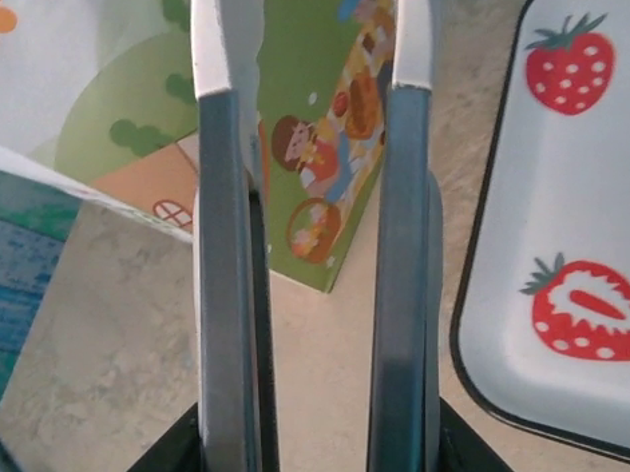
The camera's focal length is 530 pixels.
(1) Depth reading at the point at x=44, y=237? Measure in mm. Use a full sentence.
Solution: The estimated depth of the point at x=44, y=237 from the camera is 703 mm.
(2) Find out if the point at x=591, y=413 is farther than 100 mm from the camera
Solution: Yes.
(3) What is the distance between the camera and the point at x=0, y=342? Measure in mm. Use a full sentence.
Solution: From the viewpoint of this photo, the point at x=0, y=342 is 681 mm away.
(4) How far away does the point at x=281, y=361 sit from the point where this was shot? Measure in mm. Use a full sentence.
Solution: The distance between the lens and the point at x=281, y=361 is 359 mm.
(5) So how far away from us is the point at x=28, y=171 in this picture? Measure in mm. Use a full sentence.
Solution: From where the picture was taken, the point at x=28, y=171 is about 236 mm away.
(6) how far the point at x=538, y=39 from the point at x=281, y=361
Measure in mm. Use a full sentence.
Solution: The distance from the point at x=538, y=39 to the point at x=281, y=361 is 256 mm.
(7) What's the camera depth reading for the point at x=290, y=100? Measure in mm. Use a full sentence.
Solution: From where the picture was taken, the point at x=290, y=100 is about 277 mm away.
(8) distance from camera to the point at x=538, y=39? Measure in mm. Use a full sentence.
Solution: The point at x=538, y=39 lies at roughly 300 mm from the camera.
